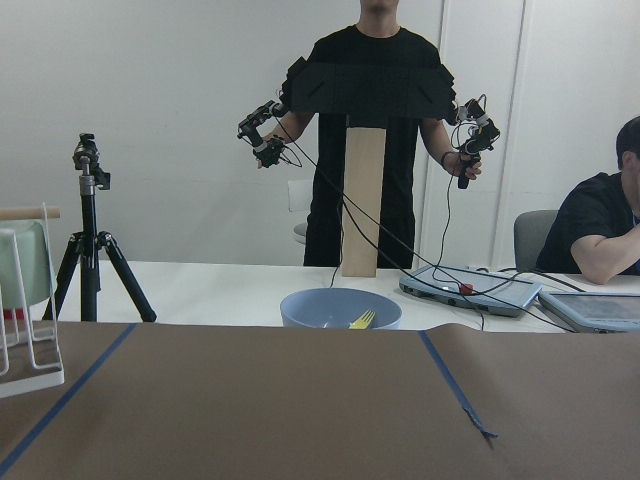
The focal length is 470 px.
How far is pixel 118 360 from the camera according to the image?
0.54 metres

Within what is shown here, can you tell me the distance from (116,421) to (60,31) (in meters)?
2.34

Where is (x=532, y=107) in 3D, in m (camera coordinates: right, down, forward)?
(1.108, -0.707, 2.429)

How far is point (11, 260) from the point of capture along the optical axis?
1.556 ft

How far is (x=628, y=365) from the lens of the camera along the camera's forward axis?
0.57 metres

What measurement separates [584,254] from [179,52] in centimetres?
194.7

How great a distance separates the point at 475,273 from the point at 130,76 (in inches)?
74.52

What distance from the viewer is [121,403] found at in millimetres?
451

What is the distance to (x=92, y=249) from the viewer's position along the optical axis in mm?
771

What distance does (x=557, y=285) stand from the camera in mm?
1174

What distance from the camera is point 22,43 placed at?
7.137 ft

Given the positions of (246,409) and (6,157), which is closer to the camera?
(246,409)

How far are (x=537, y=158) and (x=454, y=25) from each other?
32.31 inches

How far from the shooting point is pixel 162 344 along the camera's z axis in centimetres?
57.9

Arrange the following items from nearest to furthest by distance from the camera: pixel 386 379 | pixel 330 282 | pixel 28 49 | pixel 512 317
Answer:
pixel 386 379, pixel 512 317, pixel 330 282, pixel 28 49

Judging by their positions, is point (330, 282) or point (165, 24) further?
point (165, 24)

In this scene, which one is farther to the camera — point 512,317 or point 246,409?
point 512,317

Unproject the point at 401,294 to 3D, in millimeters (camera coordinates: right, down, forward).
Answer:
(191, 122, 1100)

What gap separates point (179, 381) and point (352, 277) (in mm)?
770

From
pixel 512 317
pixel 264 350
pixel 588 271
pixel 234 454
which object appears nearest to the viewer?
pixel 234 454

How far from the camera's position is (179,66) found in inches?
88.61

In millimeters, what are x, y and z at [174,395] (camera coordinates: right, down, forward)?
(-147, 154, 468)

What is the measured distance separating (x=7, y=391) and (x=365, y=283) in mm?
842
